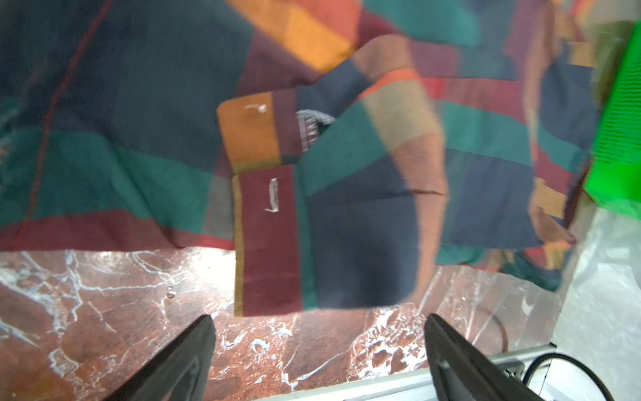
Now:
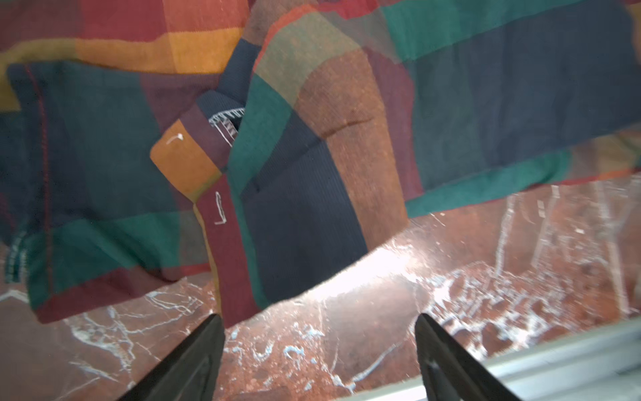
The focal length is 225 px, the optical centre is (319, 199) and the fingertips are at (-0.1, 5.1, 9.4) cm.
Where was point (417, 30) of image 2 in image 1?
[453, 129]
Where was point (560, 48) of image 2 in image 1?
[508, 187]
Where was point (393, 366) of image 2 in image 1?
[330, 372]
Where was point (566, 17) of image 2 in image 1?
[517, 170]
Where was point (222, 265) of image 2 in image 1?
[265, 253]
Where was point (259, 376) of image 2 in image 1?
[218, 364]
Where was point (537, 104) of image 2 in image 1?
[487, 214]
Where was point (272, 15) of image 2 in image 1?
[390, 63]
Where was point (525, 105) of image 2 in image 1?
[482, 212]
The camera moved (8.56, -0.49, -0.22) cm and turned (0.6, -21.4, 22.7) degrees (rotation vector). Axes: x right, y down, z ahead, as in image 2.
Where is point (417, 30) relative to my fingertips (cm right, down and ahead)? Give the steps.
In image 1: (453, 129)
Lens distortion: small
Corrected for the turn = (453, 129) rotated by (-0.6, 21.4, -22.7) degrees = (545, 26)
Disparity in x = 545 − 417 = 128 px
Pixels from centre = 545 − 319 = 226 px
Depth = (focal length × move right − pixels from centre × move ahead) / disparity = (225 × 8.56 − 226 × (-0.22)) / 128 = (1926 − (-49.72)) / 128 = 1975.72 / 128 = 15.4 cm
Right of the camera ≈ 6.7 cm
Down from the camera ≈ -10.8 cm
From the fingertips = (right, down, depth) − fingertips = (6.7, -10.8, 15.4) − (-0.1, 5.1, 9.4) = (6.8, -15.9, 6.0) cm
Would closing now pinch that exact spot? no
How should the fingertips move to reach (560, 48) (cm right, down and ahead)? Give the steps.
In image 1: (508, 187)
Lens distortion: small
Corrected for the turn = (508, 187) rotated by (-0.6, 21.4, -22.7) degrees = (690, 48)
Disparity in x = 690 − 560 = 130 px
Pixels from centre = 690 − 319 = 371 px
Depth = (focal length × move right − pixels from centre × move ahead) / disparity = (225 × 8.56 − 371 × (-0.22)) / 130 = (1926 − (-81.62)) / 130 = 2007.62 / 130 = 15.4 cm
Right of the camera ≈ 16.5 cm
Down from the camera ≈ -9.6 cm
From the fingertips = (right, down, depth) − fingertips = (16.5, -9.6, 15.4) − (-0.1, 5.1, 9.4) = (16.6, -14.7, 6.0) cm
Would closing now pinch that exact spot? no
